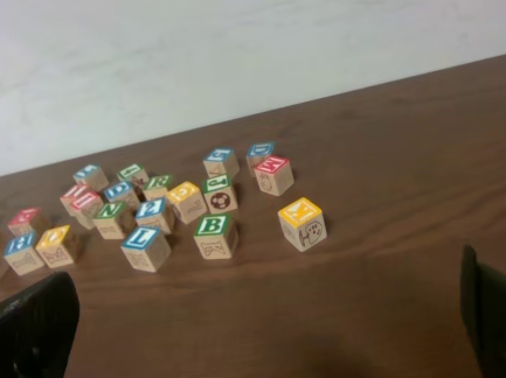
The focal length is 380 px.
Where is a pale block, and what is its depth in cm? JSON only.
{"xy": [274, 174], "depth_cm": 40.0}
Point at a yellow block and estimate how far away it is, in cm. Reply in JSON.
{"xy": [303, 210], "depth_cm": 33.2}
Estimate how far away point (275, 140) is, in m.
0.525
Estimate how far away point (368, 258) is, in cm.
30.9
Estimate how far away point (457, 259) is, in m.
0.286
